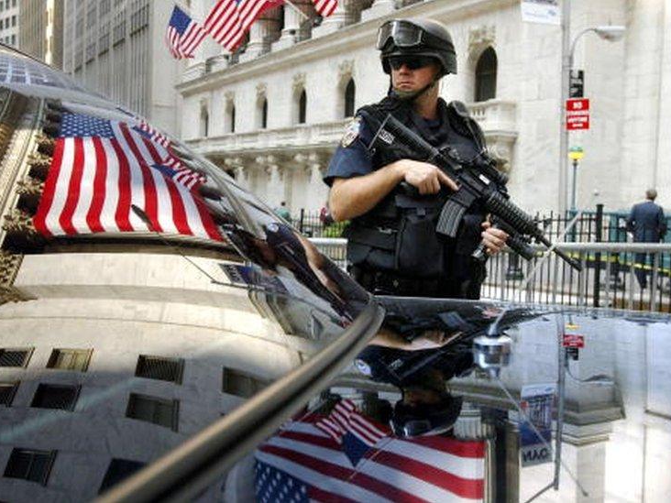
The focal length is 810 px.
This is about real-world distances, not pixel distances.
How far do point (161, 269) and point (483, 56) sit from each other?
2455 cm

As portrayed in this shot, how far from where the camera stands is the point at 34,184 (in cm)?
99

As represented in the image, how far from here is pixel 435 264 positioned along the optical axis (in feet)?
9.91

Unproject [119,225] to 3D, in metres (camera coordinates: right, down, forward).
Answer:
(-0.28, -0.03, 1.03)

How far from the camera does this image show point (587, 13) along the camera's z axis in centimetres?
2024

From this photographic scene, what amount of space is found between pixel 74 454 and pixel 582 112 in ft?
46.0

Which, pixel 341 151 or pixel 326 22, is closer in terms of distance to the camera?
pixel 341 151

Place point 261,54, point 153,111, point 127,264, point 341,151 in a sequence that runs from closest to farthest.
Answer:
point 127,264 → point 341,151 → point 261,54 → point 153,111

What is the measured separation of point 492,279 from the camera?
8.50 metres

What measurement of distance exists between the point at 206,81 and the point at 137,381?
142 ft

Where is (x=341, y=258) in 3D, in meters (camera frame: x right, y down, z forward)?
(0.06, 0.07, 7.70)

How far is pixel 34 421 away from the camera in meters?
0.70

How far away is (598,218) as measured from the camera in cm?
1096

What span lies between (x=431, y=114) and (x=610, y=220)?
10.8 meters

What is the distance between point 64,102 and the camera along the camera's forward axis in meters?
1.29

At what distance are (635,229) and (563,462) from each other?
1241 centimetres

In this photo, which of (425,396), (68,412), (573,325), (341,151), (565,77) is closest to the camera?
(68,412)

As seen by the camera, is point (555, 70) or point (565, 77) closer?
point (565, 77)

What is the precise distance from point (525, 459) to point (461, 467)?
134 mm

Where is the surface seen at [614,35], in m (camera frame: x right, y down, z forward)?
(5.52, -4.28, 16.15)

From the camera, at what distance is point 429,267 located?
301 cm

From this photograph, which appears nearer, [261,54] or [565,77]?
[565,77]

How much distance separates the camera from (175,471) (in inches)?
26.1
